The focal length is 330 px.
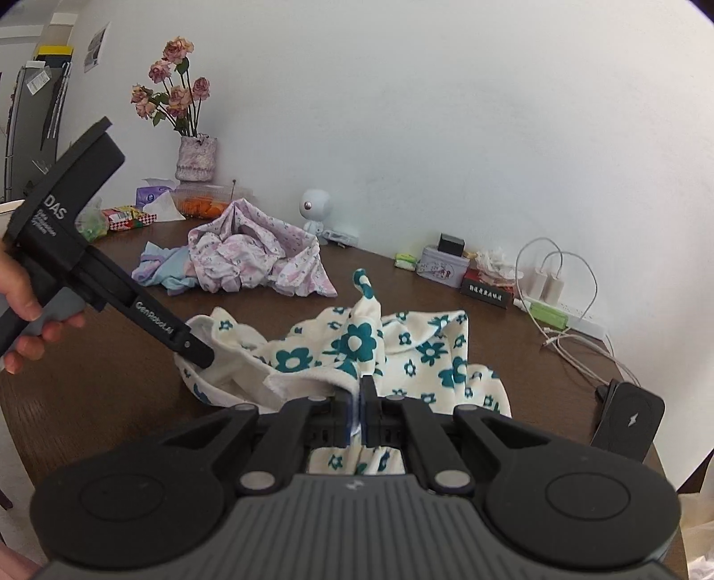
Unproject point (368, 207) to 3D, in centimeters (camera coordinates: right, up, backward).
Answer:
(2.2, 23.8, -79.1)

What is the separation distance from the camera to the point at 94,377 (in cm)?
23.6

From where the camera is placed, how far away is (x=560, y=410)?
0.334 m

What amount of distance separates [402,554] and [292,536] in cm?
1.7

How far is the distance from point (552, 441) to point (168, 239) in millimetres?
754

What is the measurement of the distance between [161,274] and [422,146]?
60.1 cm

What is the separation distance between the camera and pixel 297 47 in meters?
0.730

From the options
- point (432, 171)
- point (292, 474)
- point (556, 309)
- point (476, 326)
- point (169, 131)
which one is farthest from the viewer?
point (169, 131)

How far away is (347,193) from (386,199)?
104mm

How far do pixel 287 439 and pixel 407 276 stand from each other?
2.077 ft

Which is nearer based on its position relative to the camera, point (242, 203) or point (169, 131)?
point (242, 203)

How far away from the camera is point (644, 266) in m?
0.532

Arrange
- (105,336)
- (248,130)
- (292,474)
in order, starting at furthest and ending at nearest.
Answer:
(248,130) → (105,336) → (292,474)

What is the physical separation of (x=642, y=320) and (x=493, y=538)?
2.680 feet

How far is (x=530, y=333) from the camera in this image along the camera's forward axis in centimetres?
53.4

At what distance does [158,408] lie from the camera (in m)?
0.233

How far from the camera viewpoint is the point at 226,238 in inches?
20.27

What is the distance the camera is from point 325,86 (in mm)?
738

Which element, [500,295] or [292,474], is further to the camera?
[500,295]

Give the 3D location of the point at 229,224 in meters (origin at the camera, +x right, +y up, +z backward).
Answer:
(-0.216, 0.134, -0.511)

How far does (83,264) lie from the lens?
0.157 m

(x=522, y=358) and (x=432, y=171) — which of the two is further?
(x=432, y=171)

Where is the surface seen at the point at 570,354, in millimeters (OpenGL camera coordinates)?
(361, -85, -481)
